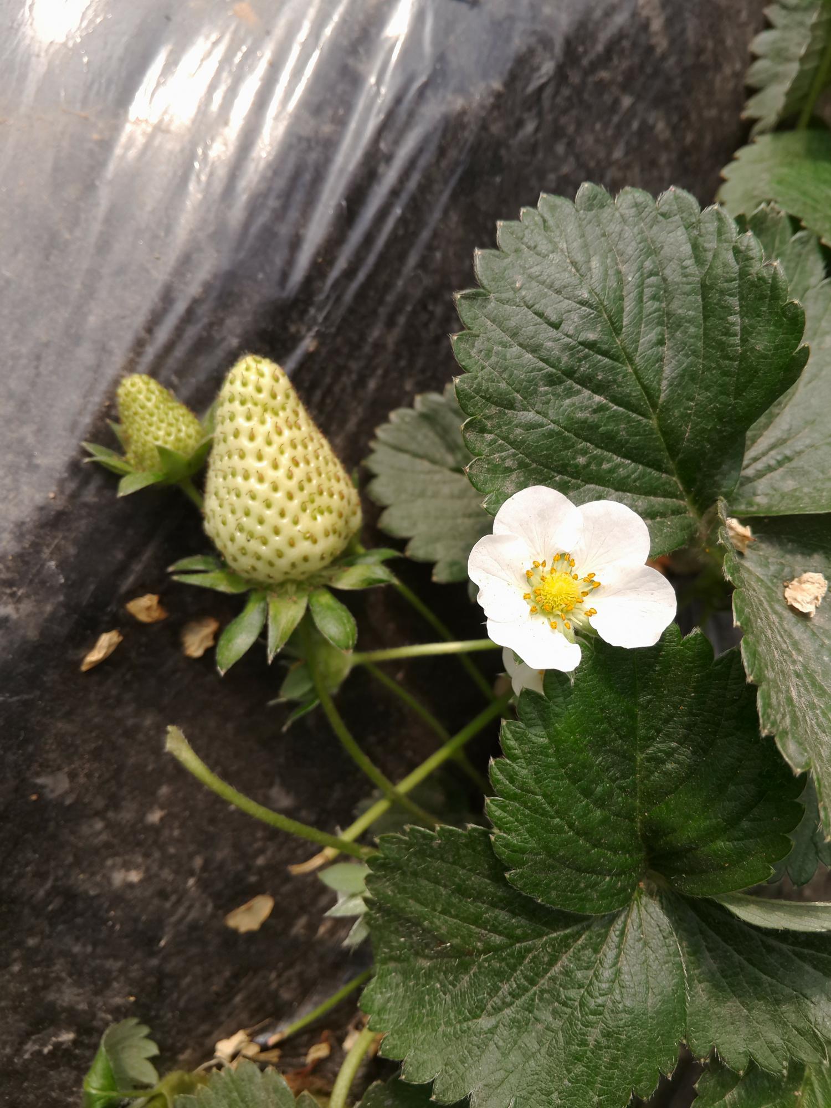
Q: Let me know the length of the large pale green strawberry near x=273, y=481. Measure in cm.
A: Maybe 3.5 cm.
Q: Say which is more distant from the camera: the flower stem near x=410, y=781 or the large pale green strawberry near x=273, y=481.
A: The flower stem is farther.
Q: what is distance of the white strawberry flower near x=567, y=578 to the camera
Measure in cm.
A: The depth is 15.7 cm.
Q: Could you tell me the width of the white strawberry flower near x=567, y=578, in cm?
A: 3.0 cm, roughly.
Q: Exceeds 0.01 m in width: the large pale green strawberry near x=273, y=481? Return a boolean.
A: true
